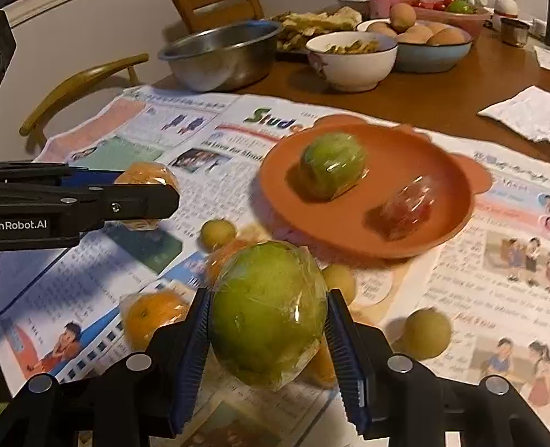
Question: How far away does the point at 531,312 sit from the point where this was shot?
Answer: Roughly 15.4 cm.

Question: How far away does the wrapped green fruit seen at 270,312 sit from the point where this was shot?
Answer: Roughly 9.7 cm.

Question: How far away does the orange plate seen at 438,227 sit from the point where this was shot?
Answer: Roughly 20.0 cm.

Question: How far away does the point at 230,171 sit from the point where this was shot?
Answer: Roughly 29.2 cm.

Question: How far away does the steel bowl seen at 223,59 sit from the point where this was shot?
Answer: Roughly 38.6 cm.

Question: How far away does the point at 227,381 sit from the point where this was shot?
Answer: Roughly 16.1 cm.

